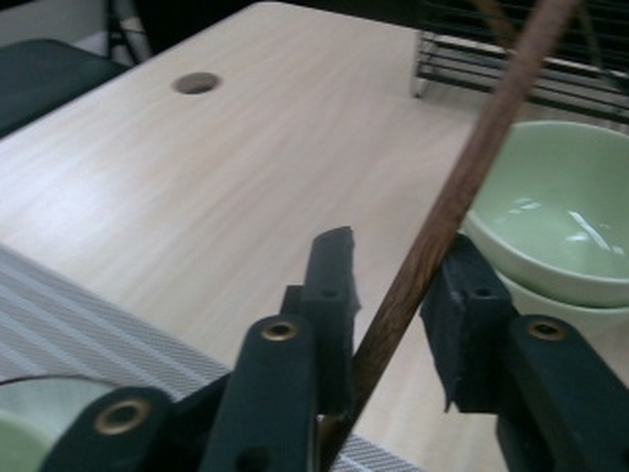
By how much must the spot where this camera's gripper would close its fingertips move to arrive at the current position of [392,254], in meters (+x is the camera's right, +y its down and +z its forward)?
(0.036, 0.006, 0.182)

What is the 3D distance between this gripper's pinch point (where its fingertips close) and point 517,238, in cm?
18.6

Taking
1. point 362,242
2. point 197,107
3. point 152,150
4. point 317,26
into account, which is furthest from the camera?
point 317,26

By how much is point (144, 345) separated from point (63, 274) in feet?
0.287

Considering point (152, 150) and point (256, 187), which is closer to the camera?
point (256, 187)

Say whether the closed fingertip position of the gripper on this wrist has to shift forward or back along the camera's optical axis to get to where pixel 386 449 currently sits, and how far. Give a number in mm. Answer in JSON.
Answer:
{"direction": "forward", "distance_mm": 97}

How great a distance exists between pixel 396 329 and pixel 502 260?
0.438 ft

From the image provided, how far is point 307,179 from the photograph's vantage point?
35.3cm

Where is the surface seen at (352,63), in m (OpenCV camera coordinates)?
(0.045, -0.200, 0.493)

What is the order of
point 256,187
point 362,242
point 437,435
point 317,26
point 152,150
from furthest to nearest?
point 317,26
point 152,150
point 256,187
point 362,242
point 437,435

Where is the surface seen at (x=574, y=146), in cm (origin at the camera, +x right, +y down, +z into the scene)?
(15.9, -5.5, 24.7)

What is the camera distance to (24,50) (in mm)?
1073

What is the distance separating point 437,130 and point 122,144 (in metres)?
0.289

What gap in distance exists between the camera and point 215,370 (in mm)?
243

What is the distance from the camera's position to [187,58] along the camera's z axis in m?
0.514

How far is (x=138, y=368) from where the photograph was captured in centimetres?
24.7

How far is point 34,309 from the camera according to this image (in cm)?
27.9

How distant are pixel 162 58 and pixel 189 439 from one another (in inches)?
21.13

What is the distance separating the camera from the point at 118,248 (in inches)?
12.23

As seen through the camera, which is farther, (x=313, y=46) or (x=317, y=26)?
(x=317, y=26)

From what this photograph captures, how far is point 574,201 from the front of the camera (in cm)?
25.8

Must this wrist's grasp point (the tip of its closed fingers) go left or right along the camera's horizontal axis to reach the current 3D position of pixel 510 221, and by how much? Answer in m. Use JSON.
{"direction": "right", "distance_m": 0.108}

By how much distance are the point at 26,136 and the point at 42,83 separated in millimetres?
677

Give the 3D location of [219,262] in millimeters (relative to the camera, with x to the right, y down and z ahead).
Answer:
(-64, 18, 298)

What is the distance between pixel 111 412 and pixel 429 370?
0.678 feet

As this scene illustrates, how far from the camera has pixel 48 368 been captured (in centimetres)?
25.0

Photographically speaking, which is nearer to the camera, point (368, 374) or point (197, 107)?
point (368, 374)
